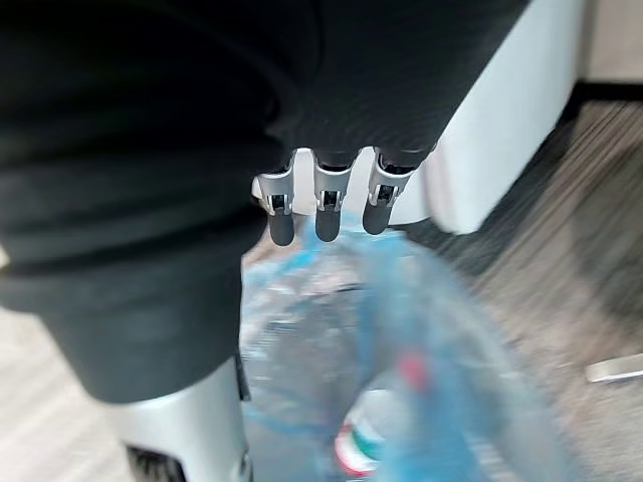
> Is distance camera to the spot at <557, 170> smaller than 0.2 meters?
no
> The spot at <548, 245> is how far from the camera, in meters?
Looks like 0.437 meters.
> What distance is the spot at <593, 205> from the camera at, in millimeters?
I'd say 446 millimeters.
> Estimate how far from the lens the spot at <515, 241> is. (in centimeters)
The spot at <515, 241> sits about 45.8 centimeters away.
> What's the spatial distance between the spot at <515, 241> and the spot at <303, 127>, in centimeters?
Estimated: 50.2 centimeters.
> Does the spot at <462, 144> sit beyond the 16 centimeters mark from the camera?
yes
